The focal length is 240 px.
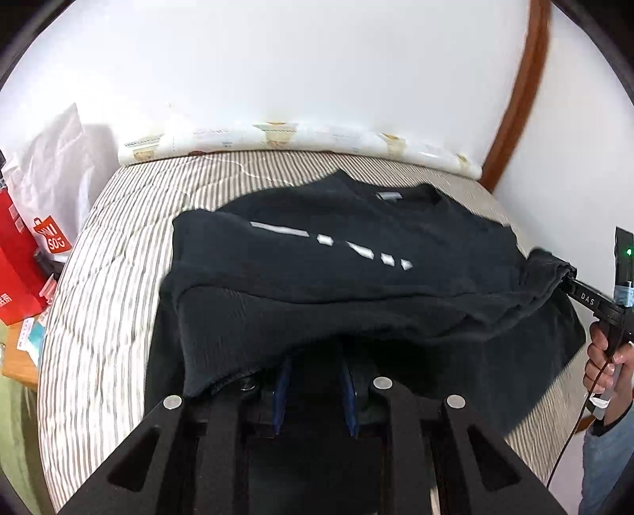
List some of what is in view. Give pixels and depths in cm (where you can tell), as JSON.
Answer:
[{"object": "white bag", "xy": [51, 166]}, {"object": "black sweater", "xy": [396, 237]}, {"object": "striped bed", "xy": [111, 285], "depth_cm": 18.6}, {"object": "white patterned roll", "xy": [297, 138], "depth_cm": 38.6}]

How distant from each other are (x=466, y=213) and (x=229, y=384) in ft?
1.327

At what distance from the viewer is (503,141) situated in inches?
18.84

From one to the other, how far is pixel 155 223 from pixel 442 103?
618mm

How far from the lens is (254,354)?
0.280 feet

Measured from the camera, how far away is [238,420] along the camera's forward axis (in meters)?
0.060

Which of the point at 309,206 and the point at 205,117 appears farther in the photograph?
the point at 205,117

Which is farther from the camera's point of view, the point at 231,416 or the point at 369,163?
the point at 369,163

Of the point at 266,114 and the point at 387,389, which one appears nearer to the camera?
the point at 387,389

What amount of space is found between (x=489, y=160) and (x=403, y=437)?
2.700ft

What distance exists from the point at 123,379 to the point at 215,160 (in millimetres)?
351

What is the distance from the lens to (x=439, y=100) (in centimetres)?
40.0

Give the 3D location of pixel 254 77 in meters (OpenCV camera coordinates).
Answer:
(-0.103, -0.344, 0.312)

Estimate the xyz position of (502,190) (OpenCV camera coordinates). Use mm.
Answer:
(614, -275, 585)

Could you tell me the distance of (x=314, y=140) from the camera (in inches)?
15.62

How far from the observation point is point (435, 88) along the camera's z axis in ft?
1.233

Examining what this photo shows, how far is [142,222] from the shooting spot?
0.800 feet

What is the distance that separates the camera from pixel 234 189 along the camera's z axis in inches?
11.96
